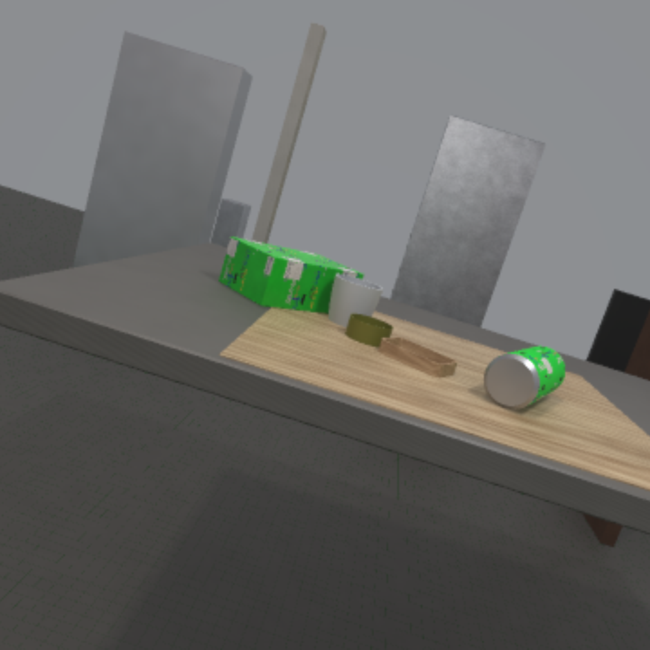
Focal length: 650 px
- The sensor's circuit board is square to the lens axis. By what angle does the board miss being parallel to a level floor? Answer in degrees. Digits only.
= 78
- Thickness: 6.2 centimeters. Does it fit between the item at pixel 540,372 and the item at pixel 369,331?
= Yes
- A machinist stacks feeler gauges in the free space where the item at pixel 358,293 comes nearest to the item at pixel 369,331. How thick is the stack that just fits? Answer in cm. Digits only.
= 1.1
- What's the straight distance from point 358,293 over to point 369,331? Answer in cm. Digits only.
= 6.5
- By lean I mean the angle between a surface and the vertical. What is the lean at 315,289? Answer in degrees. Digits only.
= 0
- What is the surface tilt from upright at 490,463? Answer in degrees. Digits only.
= 0
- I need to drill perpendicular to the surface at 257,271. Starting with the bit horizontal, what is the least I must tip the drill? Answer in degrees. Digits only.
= 0
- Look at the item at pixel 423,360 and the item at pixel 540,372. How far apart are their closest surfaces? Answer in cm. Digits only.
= 4.3
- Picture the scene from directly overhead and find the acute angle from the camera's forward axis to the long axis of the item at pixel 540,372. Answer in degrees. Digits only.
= 29
